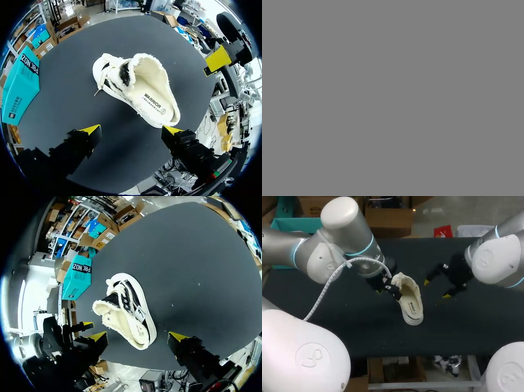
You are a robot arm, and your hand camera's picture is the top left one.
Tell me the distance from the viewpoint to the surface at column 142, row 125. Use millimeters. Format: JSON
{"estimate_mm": 214}
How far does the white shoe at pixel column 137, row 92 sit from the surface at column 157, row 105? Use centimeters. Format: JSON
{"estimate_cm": 6.2}
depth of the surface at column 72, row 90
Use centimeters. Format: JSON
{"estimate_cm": 21.4}
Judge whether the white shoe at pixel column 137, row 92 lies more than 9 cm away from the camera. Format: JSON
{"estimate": true}
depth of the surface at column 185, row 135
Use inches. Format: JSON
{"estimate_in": 2.6}
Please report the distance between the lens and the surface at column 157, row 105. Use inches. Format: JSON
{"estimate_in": 8.2}
